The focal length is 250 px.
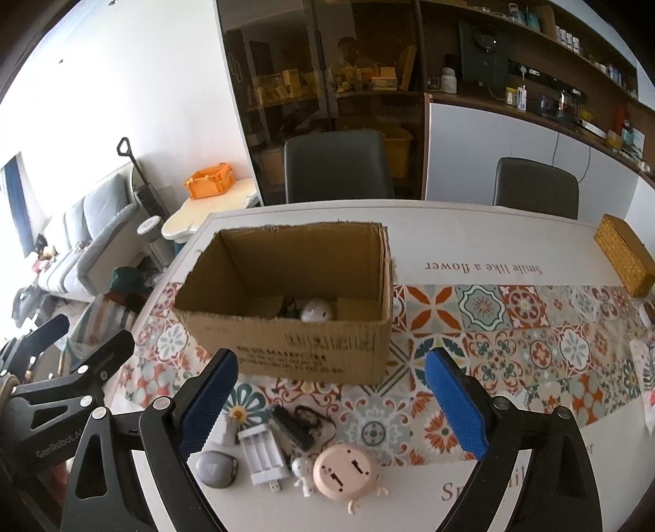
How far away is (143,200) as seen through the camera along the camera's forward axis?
55.86 inches

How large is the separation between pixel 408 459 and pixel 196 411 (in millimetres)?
276

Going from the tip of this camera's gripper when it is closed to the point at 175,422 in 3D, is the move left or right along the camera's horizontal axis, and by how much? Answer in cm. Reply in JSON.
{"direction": "left", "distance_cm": 5.1}

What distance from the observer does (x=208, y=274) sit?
315 millimetres

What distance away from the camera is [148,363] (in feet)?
1.201

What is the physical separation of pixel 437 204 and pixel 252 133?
967mm

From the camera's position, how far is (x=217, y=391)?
88 mm

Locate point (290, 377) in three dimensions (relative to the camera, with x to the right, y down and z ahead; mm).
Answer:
(-55, 129, 321)

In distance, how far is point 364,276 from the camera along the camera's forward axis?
36.5 cm

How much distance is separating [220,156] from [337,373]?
5.548 ft

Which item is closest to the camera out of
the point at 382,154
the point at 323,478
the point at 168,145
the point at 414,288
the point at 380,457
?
the point at 323,478

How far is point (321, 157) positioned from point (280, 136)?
17.56 inches

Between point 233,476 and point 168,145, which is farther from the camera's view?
point 168,145

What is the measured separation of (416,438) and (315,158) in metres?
0.903

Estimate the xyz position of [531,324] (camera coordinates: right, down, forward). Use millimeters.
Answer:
(347, 73, 331)

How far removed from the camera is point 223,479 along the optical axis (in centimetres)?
21.5

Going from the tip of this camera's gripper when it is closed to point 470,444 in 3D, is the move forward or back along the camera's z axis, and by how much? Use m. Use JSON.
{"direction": "back", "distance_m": 0.067}

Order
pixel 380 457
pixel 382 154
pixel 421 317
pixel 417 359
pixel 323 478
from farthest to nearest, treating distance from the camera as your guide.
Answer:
pixel 382 154 → pixel 421 317 → pixel 417 359 → pixel 380 457 → pixel 323 478

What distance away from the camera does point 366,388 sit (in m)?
0.313

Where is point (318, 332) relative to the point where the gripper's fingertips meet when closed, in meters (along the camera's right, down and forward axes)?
(-0.012, 0.007, 0.087)

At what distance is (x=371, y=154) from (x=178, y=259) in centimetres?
72.9

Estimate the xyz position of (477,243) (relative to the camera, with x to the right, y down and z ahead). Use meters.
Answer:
(0.319, -0.084, 0.483)

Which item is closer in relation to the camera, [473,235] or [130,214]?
[473,235]

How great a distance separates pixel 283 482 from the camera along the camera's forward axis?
0.232m

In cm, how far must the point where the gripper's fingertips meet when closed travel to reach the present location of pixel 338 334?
8.6

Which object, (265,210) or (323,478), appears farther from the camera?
(265,210)

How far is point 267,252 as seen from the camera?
35.2 cm
